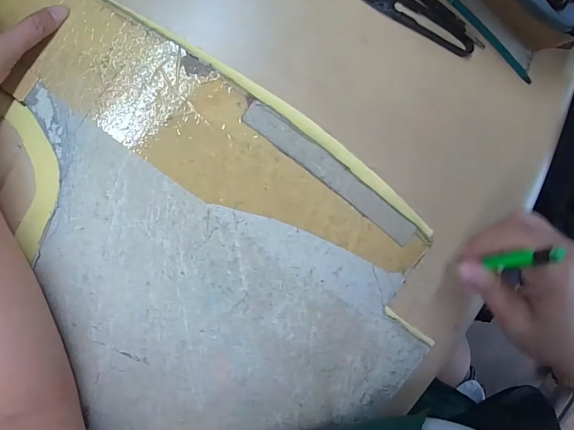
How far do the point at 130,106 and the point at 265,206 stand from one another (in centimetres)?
10.5

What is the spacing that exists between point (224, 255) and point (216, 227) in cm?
1.9

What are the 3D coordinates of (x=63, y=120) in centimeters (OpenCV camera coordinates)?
(-13.8, -6.2, 21.7)

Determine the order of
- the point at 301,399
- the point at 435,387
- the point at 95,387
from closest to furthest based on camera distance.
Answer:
the point at 95,387
the point at 301,399
the point at 435,387

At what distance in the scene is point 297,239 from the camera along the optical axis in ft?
0.83

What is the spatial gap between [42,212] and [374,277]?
223mm

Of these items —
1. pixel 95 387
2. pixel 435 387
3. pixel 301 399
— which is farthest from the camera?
pixel 435 387

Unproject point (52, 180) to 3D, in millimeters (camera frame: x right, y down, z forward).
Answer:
(-145, -23, 217)

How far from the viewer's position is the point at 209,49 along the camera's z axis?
238 mm

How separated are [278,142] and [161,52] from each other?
0.09m

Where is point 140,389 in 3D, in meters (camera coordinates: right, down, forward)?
(-0.097, 0.122, 0.242)

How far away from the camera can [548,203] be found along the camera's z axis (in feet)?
0.99

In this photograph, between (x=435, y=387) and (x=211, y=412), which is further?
(x=435, y=387)

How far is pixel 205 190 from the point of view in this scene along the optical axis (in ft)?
0.79

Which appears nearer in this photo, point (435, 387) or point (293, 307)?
point (293, 307)

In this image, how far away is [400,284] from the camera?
268 millimetres

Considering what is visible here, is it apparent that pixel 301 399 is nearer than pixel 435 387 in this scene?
Yes

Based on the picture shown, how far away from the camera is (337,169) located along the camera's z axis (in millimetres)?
253

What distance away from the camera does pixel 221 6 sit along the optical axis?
23.6 cm

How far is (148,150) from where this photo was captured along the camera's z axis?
9.07 inches

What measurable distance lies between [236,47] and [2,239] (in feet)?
0.62

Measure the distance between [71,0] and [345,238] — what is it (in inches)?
9.57

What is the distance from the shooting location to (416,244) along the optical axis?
268mm
